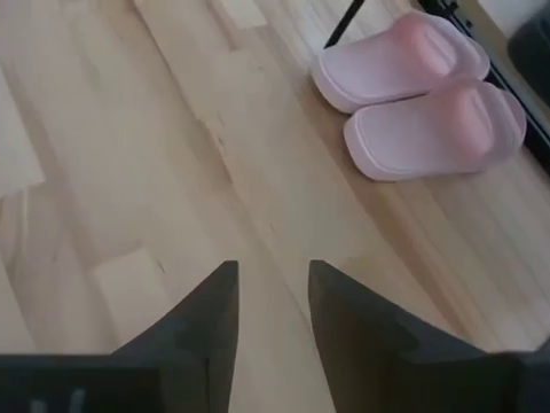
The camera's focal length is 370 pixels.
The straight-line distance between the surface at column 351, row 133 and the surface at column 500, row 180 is 21 centimeters.
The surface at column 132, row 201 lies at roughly 29 centimeters from the camera.
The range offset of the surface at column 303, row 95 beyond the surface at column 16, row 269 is 15 centimeters.
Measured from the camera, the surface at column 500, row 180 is 45 centimeters away.
